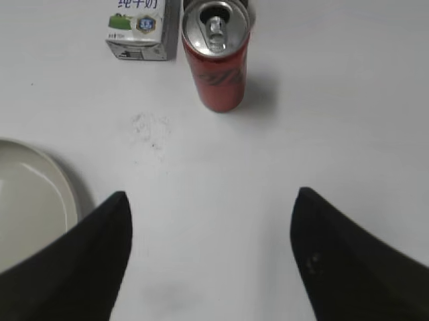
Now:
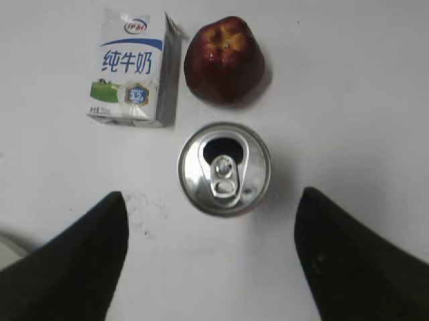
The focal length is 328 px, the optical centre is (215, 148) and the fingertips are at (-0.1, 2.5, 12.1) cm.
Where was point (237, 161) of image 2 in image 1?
[225, 20]
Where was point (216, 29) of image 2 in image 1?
out of view
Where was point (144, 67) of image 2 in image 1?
[151, 4]
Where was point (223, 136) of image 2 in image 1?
[214, 6]
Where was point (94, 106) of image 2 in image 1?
[112, 33]
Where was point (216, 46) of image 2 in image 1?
out of view
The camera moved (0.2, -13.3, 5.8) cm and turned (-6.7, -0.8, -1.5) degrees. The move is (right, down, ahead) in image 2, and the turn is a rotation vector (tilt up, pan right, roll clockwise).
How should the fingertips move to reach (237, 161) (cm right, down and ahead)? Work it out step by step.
In image 1: (225, 20)
Lens distortion: small
With the camera's turn undone = (225, 20) rotated by (6.7, 0.8, 1.5) degrees = (234, -26)
Shift in y = -26 - 161 = -187 px
Pixels from centre = -26 - 148 = -174 px
Depth = (focal length × move down - pixels from centre × move ahead) / shift = (328 × (-13.3) - (-174) × 5.8) / (-187) = (-4362.4 - (-1009.2)) / (-187) = -3353.2 / (-187) = 17.9 cm
Right of the camera = (x - centre x) × depth / focal length = (237 - 215) × 17.9 / 328 = 1.2 cm
Down from the camera = (y - centre y) × depth / focal length = (161 - 148) × 17.9 / 328 = 0.7 cm
Offset = (right, down, depth) - fingertips = (1.2, 0.7, 17.9) - (-0.1, 2.5, 12.1) = (1.3, -1.8, 5.8) cm
Between the fingers? no
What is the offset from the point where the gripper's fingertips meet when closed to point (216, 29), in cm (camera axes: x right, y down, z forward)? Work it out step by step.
In image 1: out of view, so can't triangulate
Estimated depth ≈ 25.1 cm
Right of the camera = (x - centre x) × depth / focal length = (216 - 215) × 25.1 / 328 = 0.1 cm
Down from the camera = (y - centre y) × depth / focal length = (29 - 148) × 25.1 / 328 = -9.1 cm
Offset = (right, down, depth) - fingertips = (0.1, -9.1, 25.1) - (-0.1, 2.5, 12.1) = (0.2, -11.6, 13.0) cm
Between the fingers? no
